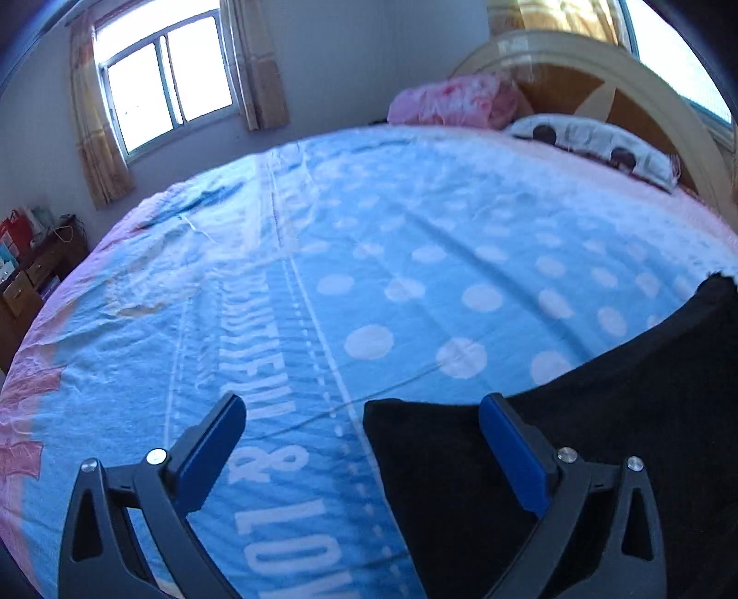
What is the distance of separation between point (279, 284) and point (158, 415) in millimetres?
151

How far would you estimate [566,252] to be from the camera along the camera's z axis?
21.5 centimetres

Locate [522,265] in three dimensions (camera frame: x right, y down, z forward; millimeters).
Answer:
(137, -42, 208)

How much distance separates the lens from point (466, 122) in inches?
32.72

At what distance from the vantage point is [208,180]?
76.0 cm

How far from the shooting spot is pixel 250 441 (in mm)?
136

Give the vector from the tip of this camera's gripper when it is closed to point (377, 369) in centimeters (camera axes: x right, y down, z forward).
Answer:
(1.0, -0.3, 3.3)

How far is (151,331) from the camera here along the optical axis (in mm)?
225

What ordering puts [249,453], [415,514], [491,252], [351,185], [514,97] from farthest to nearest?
[514,97] > [351,185] > [491,252] > [249,453] > [415,514]

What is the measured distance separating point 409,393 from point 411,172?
39.8 cm

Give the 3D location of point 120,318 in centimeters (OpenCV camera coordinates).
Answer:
(-29.2, 0.4, 25.2)

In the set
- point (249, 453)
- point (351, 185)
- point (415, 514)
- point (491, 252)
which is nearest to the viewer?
point (415, 514)

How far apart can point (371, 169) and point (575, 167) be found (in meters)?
0.483

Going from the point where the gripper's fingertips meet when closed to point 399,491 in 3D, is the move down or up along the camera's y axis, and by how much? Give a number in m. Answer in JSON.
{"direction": "down", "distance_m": 0.038}

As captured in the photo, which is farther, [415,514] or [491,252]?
[491,252]

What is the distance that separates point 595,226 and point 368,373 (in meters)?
0.325

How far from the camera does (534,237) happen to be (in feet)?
0.787

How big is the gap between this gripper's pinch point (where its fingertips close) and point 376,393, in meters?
0.024

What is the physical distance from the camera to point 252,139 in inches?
64.18

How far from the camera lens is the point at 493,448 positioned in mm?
88

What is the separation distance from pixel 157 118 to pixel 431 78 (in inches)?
77.62

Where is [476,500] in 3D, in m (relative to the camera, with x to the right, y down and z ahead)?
(0.046, 0.073, 0.087)

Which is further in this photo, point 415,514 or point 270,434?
point 270,434

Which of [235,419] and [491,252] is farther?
[491,252]

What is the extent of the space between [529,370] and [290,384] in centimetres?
14.3

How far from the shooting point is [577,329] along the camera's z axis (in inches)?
5.94

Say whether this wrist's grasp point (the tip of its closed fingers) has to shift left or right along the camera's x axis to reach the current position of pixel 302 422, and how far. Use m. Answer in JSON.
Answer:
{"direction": "left", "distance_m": 0.031}
